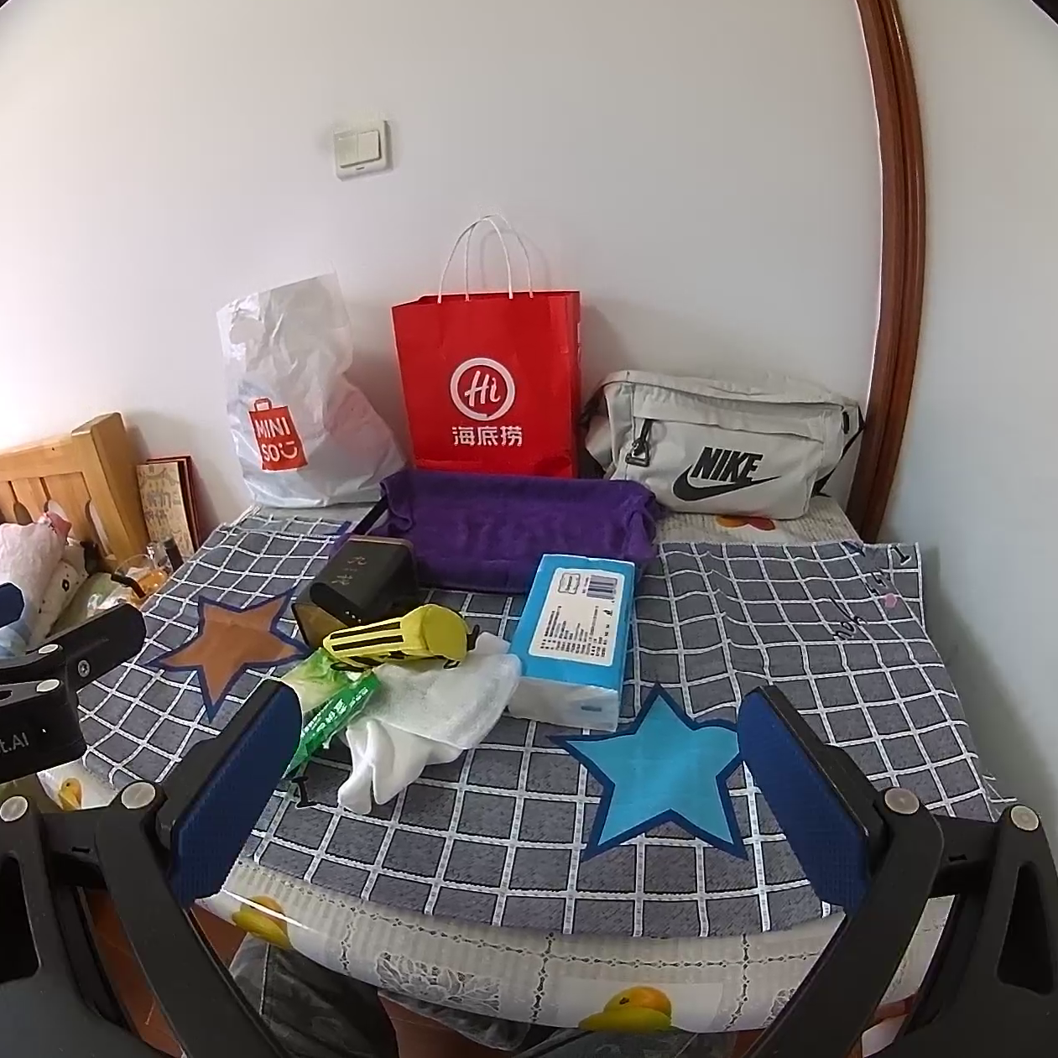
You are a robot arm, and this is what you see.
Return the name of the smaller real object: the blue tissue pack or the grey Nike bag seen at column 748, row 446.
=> the blue tissue pack
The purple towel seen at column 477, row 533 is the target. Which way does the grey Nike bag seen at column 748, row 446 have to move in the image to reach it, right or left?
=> left
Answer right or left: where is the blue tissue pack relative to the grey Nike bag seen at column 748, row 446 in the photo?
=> left
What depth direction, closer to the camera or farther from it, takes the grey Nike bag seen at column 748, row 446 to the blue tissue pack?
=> closer
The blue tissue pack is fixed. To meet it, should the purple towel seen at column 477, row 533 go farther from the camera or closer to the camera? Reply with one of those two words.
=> closer
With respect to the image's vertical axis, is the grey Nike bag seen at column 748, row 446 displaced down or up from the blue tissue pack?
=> up
